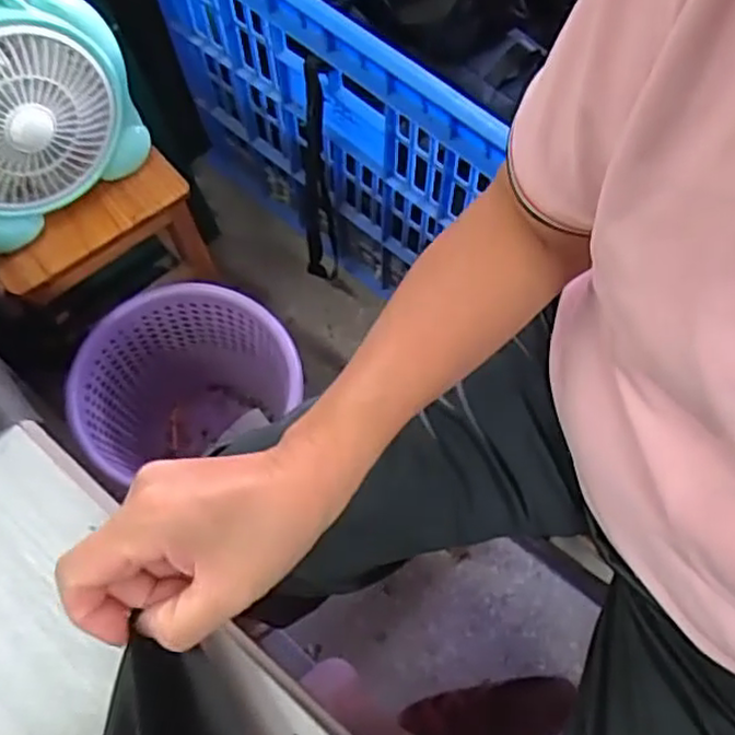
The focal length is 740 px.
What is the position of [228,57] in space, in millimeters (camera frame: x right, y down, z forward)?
(-179, -401, 963)

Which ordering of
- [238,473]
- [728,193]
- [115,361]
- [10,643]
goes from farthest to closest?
[115,361] > [10,643] > [238,473] > [728,193]

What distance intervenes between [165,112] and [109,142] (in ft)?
1.43

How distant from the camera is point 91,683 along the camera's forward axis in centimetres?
37.3

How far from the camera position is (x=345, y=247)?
113.9cm

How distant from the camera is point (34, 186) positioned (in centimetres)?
80.0

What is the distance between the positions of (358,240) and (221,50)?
31.1cm

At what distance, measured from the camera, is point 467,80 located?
98.4 centimetres

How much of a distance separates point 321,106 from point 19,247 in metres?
0.38

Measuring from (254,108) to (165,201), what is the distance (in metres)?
0.25

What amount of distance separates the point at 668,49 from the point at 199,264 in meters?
0.84

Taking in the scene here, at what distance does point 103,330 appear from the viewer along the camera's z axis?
957mm

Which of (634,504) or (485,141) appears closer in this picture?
(634,504)

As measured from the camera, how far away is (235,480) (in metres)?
0.34

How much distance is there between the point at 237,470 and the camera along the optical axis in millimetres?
343

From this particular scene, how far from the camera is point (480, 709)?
97.2cm

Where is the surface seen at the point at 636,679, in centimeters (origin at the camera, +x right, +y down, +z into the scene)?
(17.7, 20.5, 47.6)

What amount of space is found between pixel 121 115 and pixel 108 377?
0.34 meters

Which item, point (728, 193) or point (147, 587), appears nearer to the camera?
point (728, 193)

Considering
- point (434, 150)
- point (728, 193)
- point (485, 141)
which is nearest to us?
point (728, 193)

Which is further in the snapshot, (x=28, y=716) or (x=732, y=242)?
(x=28, y=716)

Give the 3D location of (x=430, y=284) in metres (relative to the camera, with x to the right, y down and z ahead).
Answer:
(0.035, -0.045, 0.398)

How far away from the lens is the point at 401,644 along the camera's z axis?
108.9cm
